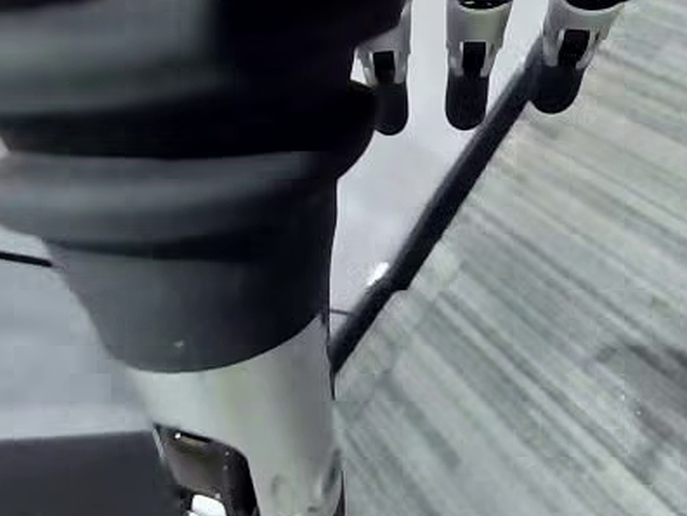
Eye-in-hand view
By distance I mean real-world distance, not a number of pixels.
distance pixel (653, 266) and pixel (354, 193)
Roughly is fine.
38 cm.

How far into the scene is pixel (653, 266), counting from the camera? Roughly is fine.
60 cm.

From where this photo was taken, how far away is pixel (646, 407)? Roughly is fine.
57 cm.

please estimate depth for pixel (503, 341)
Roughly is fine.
70 cm.

